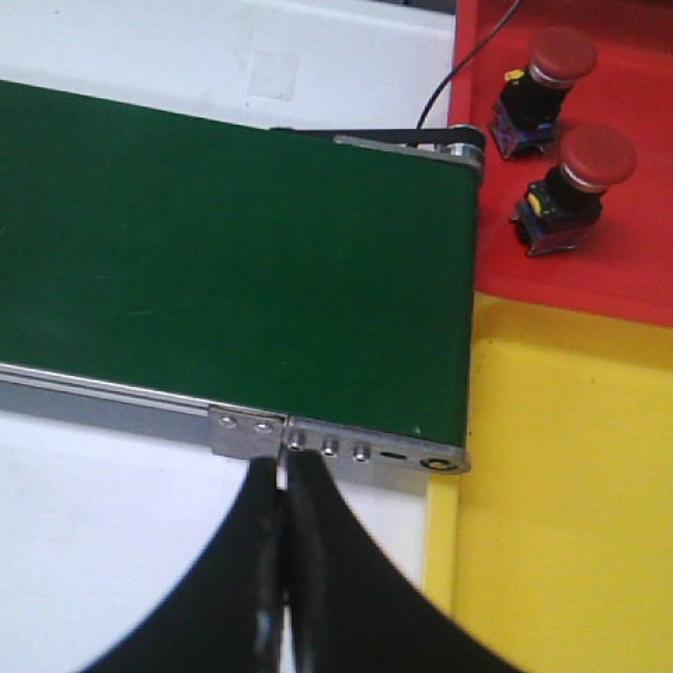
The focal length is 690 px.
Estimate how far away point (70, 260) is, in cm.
31.4
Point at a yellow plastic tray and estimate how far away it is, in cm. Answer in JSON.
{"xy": [588, 561], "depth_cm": 33.9}
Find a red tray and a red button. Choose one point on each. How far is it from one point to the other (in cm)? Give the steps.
Red tray: pixel (654, 262), depth ≈ 41.8 cm
Red button: pixel (562, 52), depth ≈ 38.7 cm
Offset across the image ≈ 13.3 cm
Depth offset = 41.8 − 38.7 = 3.1 cm
Distance = √(offset across the image² + depth offset²) = √(13.3² + 3.1²) = 13.7 cm
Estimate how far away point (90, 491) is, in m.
0.340
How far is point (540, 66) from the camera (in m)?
0.387
